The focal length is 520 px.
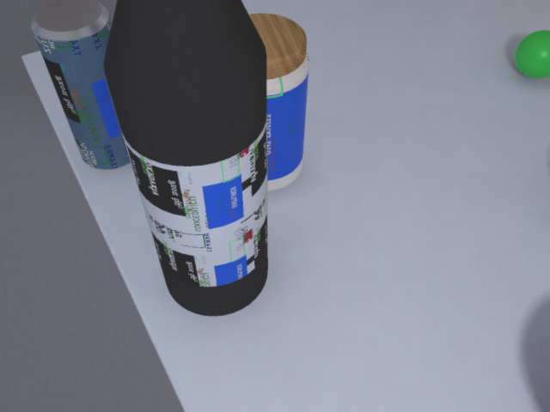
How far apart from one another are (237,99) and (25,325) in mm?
1217

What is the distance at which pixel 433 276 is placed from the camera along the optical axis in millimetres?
388

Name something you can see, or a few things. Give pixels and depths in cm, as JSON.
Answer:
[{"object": "can", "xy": [82, 76], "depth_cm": 37.6}]

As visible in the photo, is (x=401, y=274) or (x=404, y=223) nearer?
(x=401, y=274)

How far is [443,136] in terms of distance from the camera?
48.6 centimetres

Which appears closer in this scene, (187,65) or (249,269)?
(187,65)

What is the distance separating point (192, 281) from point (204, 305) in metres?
0.031

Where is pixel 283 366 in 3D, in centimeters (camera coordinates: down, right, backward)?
(10.5, 0.5, -34.3)

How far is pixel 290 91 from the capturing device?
362 mm

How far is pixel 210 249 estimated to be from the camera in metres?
0.304

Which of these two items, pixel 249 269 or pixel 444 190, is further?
pixel 444 190

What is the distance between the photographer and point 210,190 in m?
0.266

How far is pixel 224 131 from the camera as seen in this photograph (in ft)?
0.788

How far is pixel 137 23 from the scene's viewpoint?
211mm

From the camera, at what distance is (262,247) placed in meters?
0.341

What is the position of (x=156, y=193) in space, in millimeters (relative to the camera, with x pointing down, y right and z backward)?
(-6, -62, -273)

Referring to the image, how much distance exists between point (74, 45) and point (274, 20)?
0.455 ft

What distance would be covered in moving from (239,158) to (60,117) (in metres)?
0.310
